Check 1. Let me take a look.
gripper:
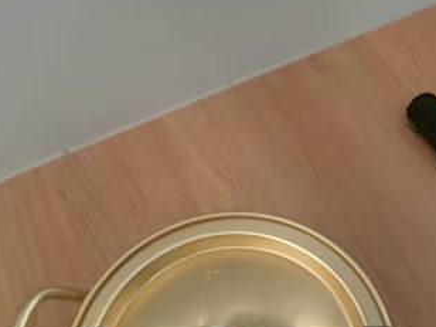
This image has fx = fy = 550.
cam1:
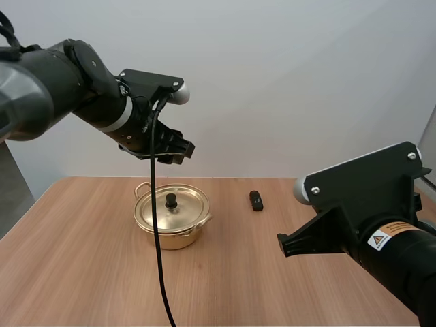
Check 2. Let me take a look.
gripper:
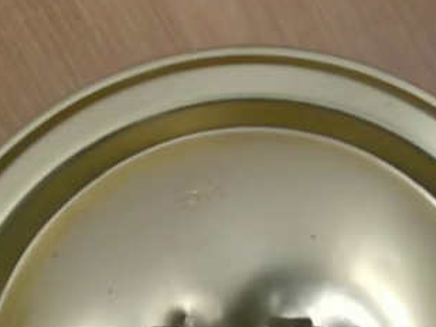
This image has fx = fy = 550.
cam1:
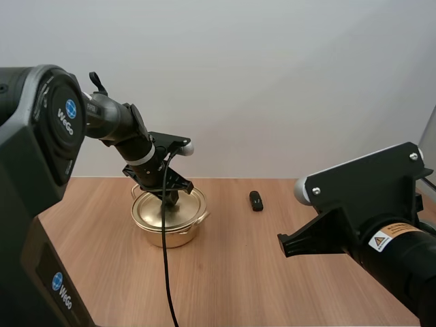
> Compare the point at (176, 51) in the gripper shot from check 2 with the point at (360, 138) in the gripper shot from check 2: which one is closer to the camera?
the point at (360, 138) in the gripper shot from check 2
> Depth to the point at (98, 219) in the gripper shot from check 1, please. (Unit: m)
0.411m
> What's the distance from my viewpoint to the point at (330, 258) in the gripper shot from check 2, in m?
0.133m
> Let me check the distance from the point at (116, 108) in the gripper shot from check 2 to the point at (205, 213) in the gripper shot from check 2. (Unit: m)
0.034m
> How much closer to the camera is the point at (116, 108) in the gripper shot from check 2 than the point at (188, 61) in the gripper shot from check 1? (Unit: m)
0.273m
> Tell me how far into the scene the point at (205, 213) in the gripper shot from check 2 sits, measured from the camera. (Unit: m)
0.141m
